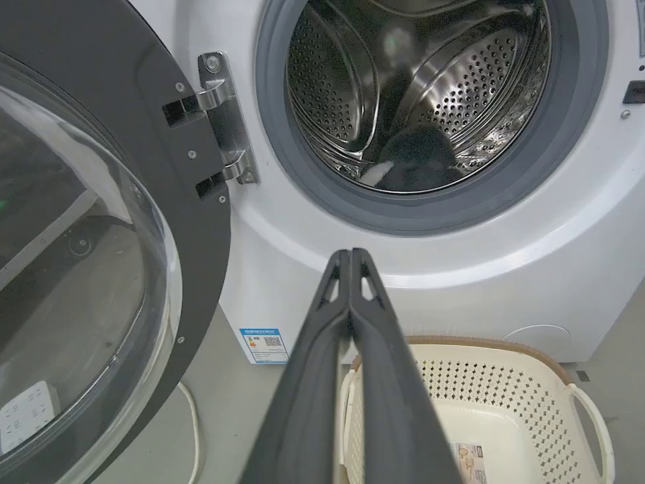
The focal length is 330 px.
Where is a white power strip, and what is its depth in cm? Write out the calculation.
Pixel: (31, 409)
Endpoints: (13, 398), (36, 431)
Size in pixels = √((36 - 13)² + (431 - 398)²) = 40 px
True size ≈ 3.7 cm
Depth = focal length · true size / size in pixels = 330 · 3.7 / 40 = 30.5 cm
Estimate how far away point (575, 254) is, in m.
0.447
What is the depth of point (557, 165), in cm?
39.3
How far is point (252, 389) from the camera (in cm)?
65.4
